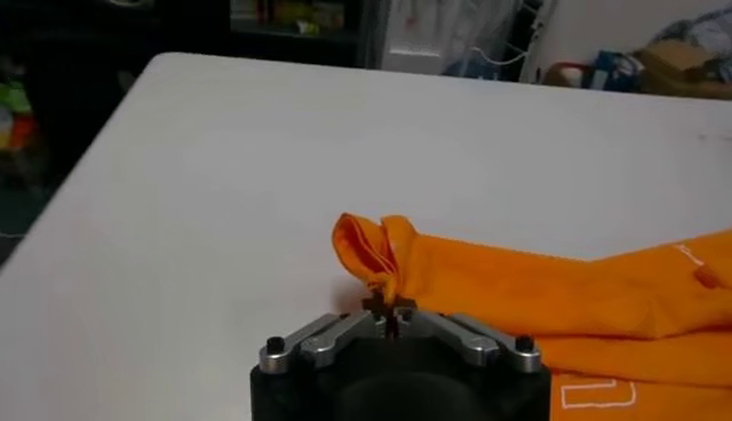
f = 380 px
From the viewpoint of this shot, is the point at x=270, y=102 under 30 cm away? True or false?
False.

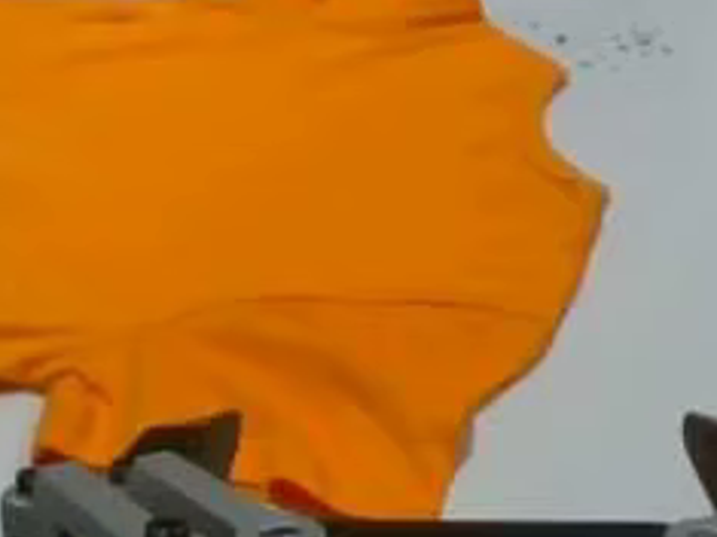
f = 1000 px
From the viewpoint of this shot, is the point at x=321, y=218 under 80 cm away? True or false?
True.

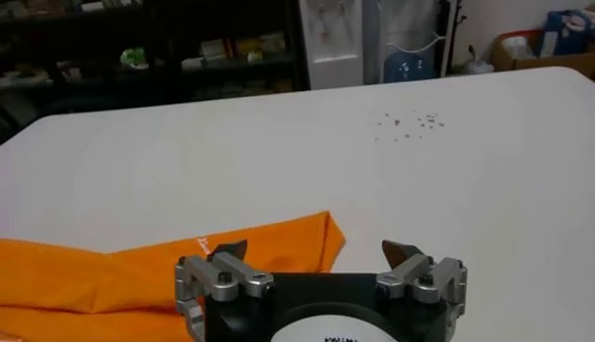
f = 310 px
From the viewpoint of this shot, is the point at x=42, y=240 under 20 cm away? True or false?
False.

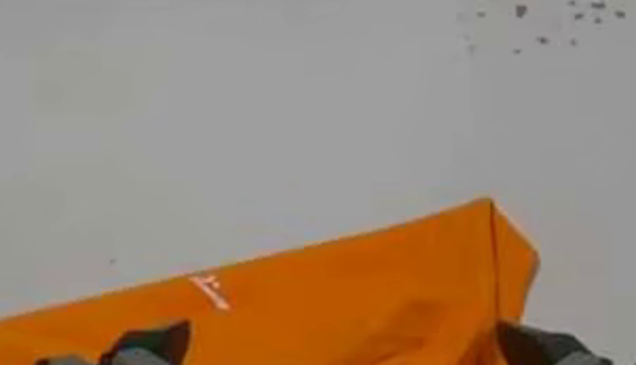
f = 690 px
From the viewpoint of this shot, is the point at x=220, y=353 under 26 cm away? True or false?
False.

